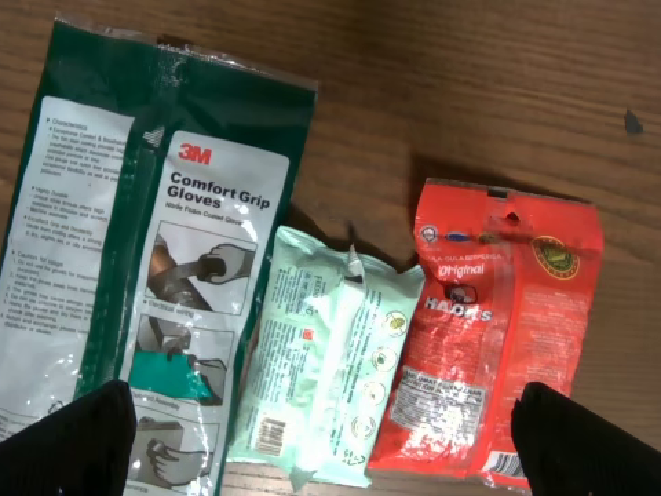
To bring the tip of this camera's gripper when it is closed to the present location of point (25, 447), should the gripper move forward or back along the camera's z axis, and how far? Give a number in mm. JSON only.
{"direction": "back", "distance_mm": 32}

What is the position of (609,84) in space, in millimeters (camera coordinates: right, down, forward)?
(164, -96, 264)

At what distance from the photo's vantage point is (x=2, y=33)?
224 mm

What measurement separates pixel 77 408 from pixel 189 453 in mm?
171

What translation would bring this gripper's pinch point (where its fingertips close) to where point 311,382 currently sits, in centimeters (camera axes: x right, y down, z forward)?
(-0.7, 3.4, 13.0)

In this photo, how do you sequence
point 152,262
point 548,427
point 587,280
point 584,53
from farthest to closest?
1. point 584,53
2. point 587,280
3. point 152,262
4. point 548,427

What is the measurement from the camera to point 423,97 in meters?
0.251

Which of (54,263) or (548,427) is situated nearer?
(548,427)

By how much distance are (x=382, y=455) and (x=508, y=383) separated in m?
0.076

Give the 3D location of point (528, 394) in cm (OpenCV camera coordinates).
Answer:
(4.0, 3.0, 9.2)

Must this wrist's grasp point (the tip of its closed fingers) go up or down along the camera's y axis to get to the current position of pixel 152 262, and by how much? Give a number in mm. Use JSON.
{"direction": "up", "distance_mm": 27}

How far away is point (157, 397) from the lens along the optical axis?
223mm

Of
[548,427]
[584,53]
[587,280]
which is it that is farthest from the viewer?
[584,53]

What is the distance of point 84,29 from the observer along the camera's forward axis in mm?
227

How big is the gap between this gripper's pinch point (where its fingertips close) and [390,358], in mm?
139

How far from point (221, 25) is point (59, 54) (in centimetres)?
8.4

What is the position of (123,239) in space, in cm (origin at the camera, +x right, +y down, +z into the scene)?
(-10.3, -0.4, 21.8)

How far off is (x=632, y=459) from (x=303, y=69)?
0.744ft

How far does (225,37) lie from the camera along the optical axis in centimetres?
23.7

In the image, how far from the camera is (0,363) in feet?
0.720

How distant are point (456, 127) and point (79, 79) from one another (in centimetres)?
20.3

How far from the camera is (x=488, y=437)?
228 millimetres

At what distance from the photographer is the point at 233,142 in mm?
229

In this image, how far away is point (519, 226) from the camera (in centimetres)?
24.2

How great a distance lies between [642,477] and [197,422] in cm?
20.7

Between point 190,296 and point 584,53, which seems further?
point 584,53
